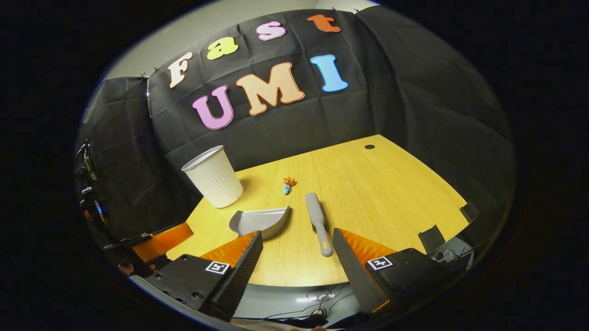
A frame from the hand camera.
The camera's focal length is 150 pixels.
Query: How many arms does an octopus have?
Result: An octopus has eight arms.
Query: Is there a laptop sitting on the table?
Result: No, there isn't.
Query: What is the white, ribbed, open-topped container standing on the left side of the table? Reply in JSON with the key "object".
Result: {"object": "trash bin"}
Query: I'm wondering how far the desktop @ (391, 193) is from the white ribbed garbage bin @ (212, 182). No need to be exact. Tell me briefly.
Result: 699 millimetres
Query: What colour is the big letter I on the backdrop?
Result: The letter I is blue.
